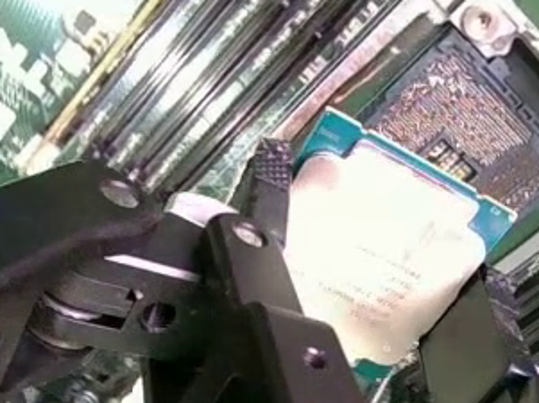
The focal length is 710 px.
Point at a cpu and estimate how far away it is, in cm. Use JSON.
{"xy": [391, 260], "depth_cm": 14.6}
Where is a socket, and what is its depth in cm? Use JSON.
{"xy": [480, 99], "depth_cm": 17.1}
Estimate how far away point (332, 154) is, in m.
0.14
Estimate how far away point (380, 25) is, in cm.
16.4
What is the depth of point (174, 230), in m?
0.11
